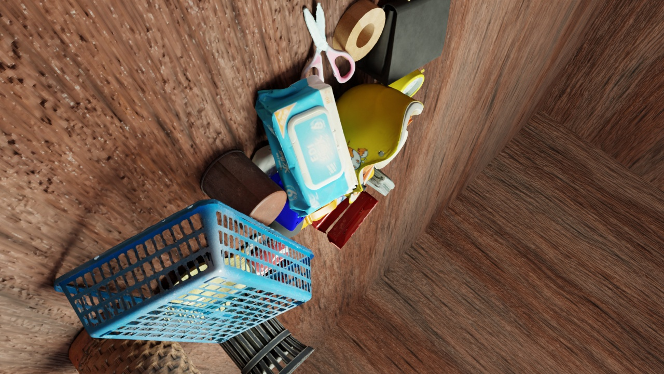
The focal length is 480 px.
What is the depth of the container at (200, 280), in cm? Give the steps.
Edges: (92, 337), (293, 240)
Real size ≈ 34.6 cm
Size in the image = √((293 − 92)² + (337 − 240)²) = 223 px
Distance from the camera = focal length × real size / size in the image = 480 × 34.6 / 223 = 74.5 cm
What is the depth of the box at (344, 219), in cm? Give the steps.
Edges: (370, 194), (328, 240)
Real size ≈ 15.6 cm
Size in the image = √((370 − 328)² + (240 − 194)²) = 62 px
Distance from the camera = focal length × real size / size in the image = 480 × 15.6 / 62 = 120.8 cm
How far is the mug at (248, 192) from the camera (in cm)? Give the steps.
Edges: (212, 162), (274, 220)
Real size ≈ 13.4 cm
Size in the image = √((274 − 212)² + (220 − 162)²) = 85 px
Distance from the camera = focal length × real size / size in the image = 480 × 13.4 / 85 = 75.7 cm
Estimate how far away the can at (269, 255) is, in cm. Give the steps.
Edges: (253, 270), (284, 244)
Real size ≈ 9.2 cm
Size in the image = √((284 − 253)² + (270 − 244)²) = 40 px
Distance from the camera = focal length × real size / size in the image = 480 × 9.2 / 40 = 110.4 cm
